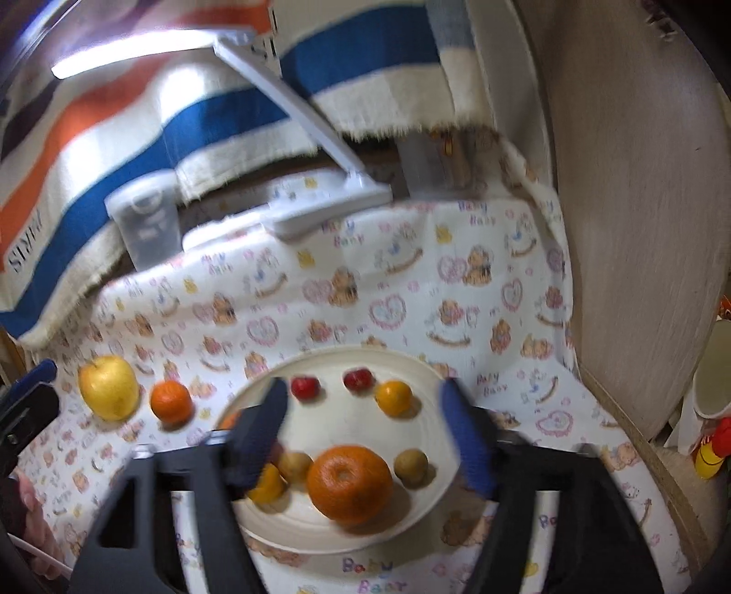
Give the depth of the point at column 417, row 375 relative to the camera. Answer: 23.4 cm
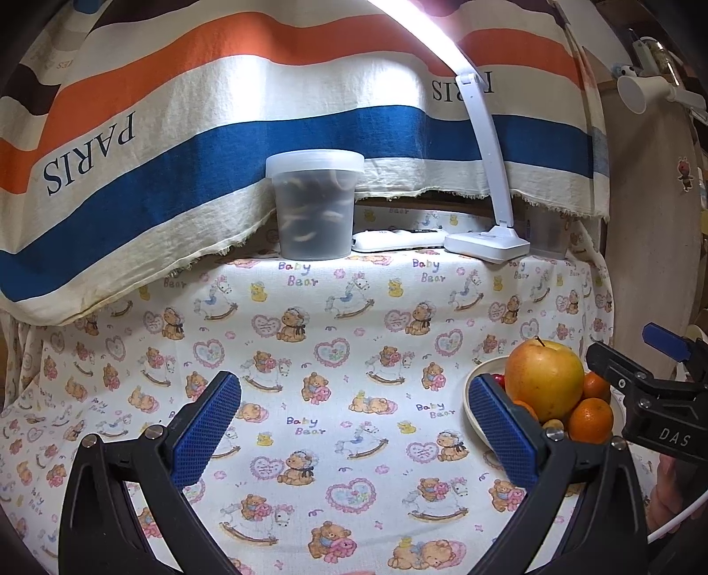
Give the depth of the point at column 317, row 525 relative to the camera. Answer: 13.5 cm
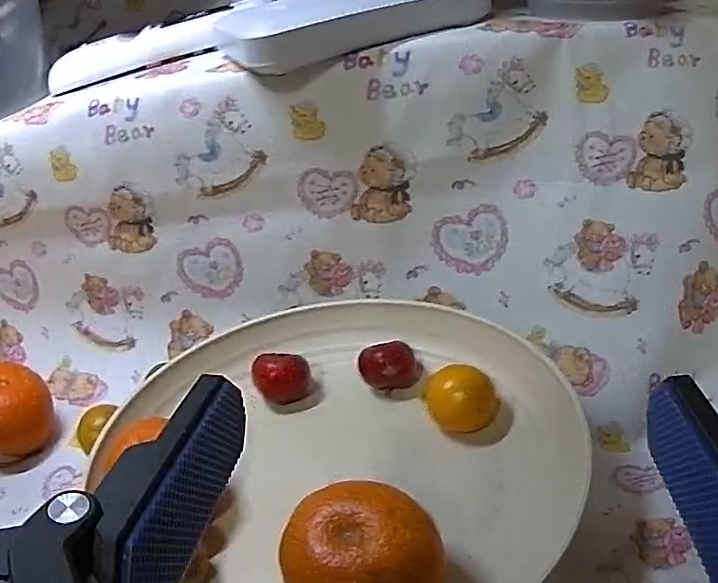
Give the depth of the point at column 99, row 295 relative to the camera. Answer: 32.7 cm
